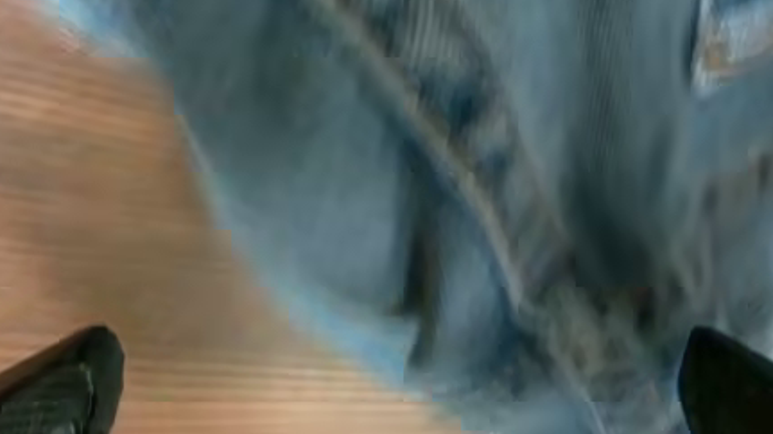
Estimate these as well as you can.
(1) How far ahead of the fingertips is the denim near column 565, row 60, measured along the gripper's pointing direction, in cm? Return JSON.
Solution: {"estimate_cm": 4.9}
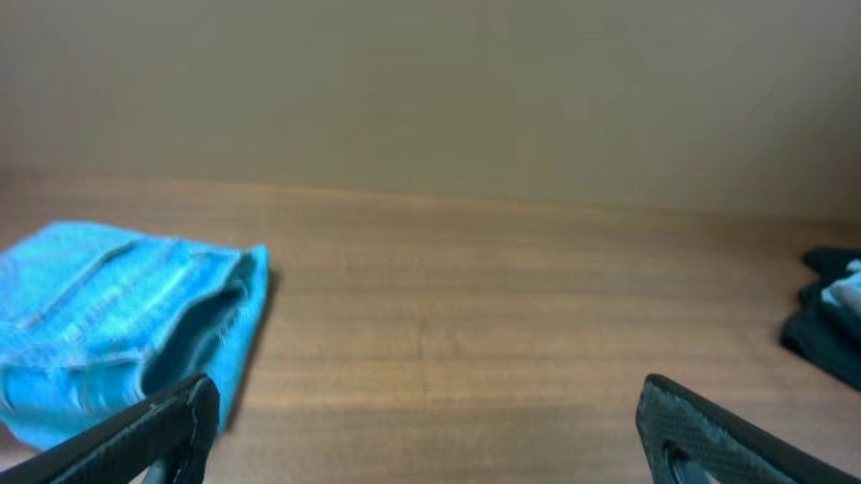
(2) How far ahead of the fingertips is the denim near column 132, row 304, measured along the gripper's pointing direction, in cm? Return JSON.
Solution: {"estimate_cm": 21.7}
